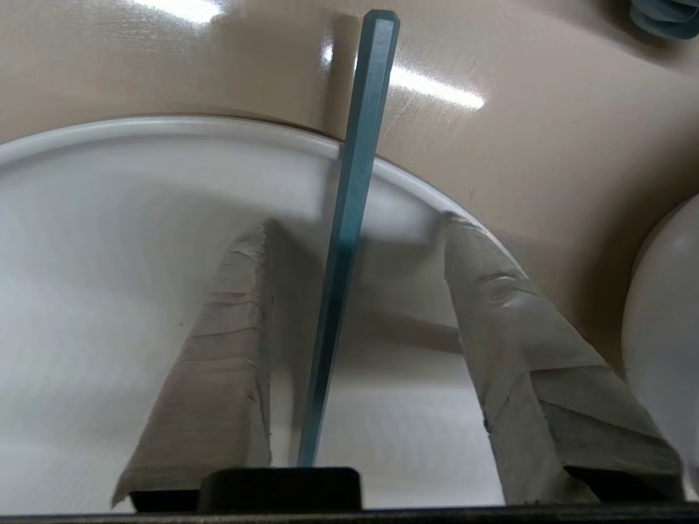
- the spot at pixel (486,246) depth value: 13.0 cm
- shallower of the spot at pixel (194,397) and the spot at pixel (321,24): the spot at pixel (194,397)
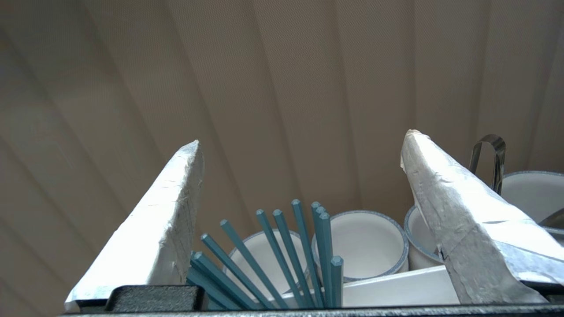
- the spot at pixel (4,210) depth value: 35.3 cm
- shallower of the spot at pixel (387,114) and the spot at pixel (107,22): the spot at pixel (107,22)
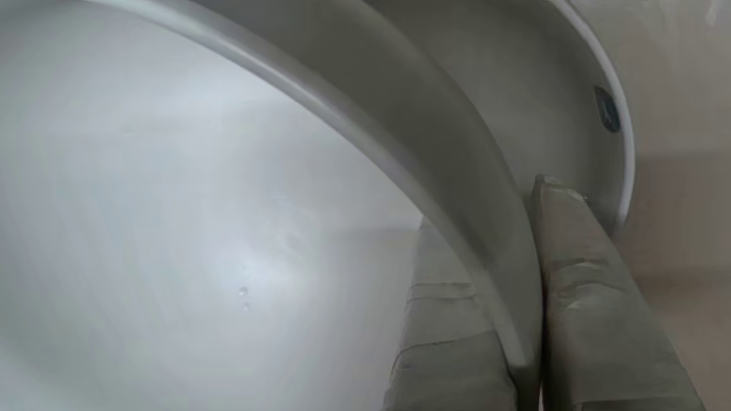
- the spot at pixel (187,164) depth value: 17.2 cm
- shallower of the spot at pixel (663,240) and the spot at pixel (251,406): the spot at pixel (251,406)
